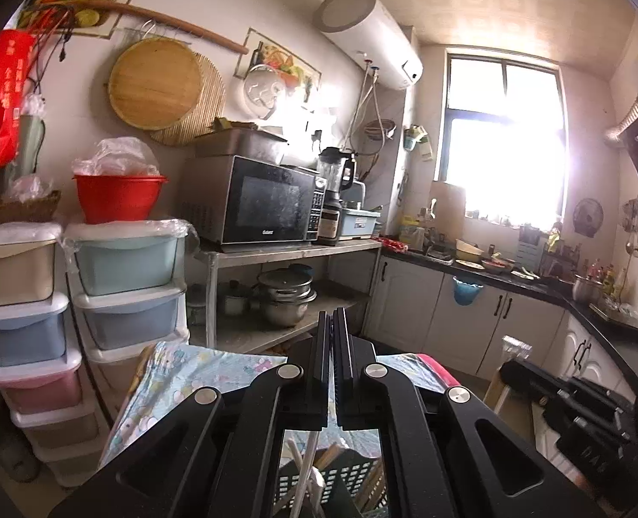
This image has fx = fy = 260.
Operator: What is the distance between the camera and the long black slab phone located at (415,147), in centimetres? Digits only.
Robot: not in the image
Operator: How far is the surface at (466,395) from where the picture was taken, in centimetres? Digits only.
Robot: 6.0
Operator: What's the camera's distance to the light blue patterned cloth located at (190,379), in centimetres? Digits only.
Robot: 48.2
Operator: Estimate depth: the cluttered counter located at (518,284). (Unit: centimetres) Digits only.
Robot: 119.3
